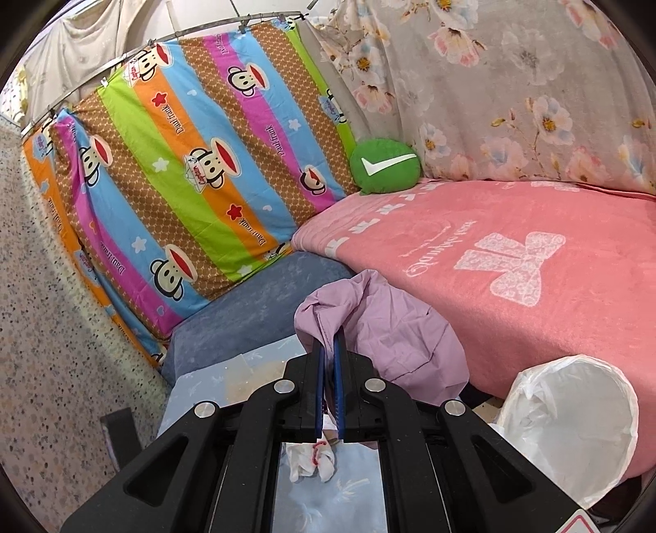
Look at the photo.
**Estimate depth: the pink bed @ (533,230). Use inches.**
Looks like 19.0 in.

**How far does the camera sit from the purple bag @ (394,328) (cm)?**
It's roughly 12.7 cm from the lens.

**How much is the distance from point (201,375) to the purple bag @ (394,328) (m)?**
Around 0.675 m.

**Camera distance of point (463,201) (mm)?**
I'd estimate 765 mm.

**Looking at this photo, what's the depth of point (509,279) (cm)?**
It's 40.5 cm away.

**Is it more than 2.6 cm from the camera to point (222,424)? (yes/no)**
yes

